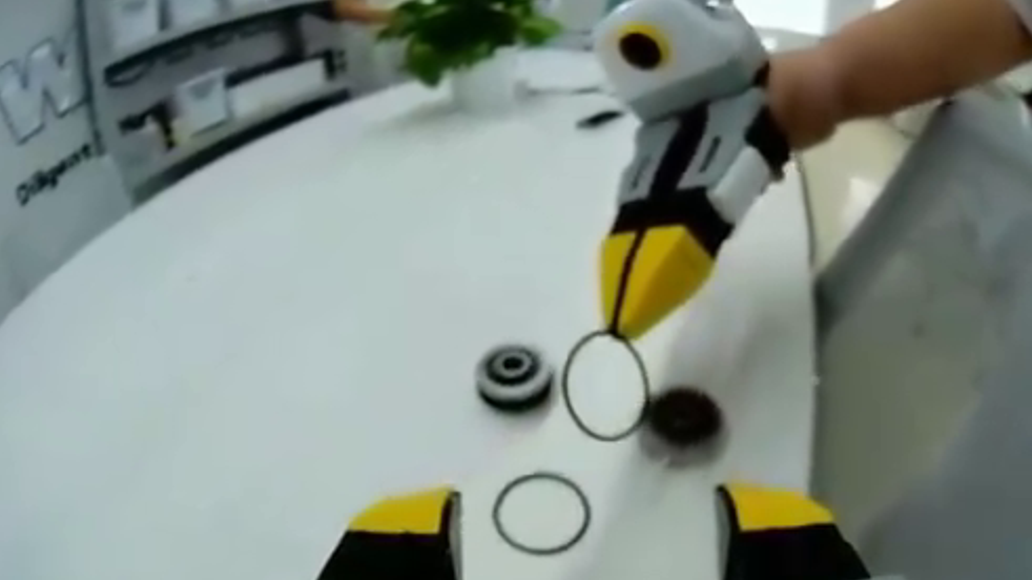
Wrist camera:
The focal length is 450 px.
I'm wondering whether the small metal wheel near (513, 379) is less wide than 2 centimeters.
Nope.
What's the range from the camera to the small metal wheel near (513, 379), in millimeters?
Looks like 233 millimeters.
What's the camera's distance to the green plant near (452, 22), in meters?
Roughly 0.70 meters from the viewpoint.
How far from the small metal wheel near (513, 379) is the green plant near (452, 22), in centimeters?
Straight line: 74 centimeters.
